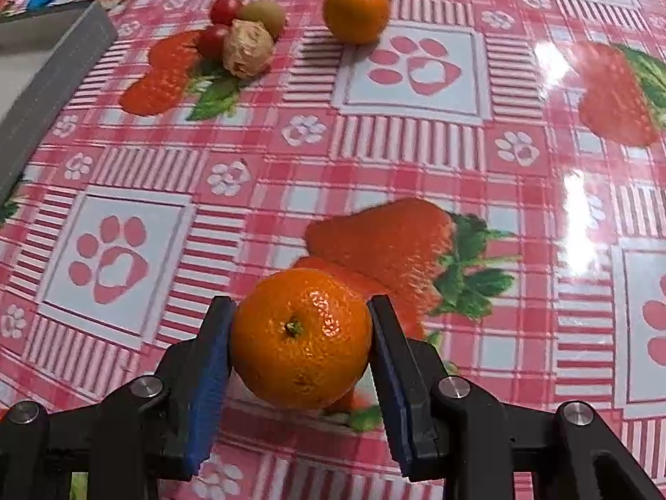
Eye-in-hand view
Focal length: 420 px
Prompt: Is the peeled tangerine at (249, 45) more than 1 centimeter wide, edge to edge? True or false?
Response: true

